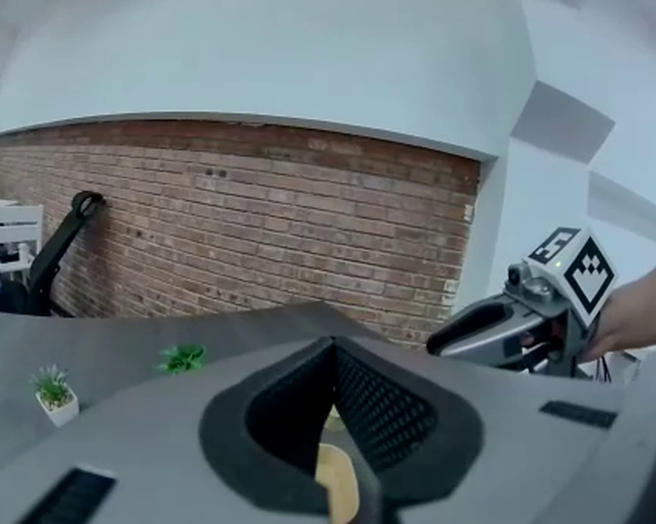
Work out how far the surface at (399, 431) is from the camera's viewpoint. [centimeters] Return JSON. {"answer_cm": 6.8}
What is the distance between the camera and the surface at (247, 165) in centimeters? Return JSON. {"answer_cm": 90.5}
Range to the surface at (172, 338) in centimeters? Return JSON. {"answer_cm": 51.0}
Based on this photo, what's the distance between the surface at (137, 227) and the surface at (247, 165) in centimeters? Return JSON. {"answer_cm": 71.3}
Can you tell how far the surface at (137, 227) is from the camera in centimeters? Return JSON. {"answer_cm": 102.0}
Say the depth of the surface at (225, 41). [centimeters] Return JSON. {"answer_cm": 67.2}
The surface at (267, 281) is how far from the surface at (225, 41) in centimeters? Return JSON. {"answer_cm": 106.7}
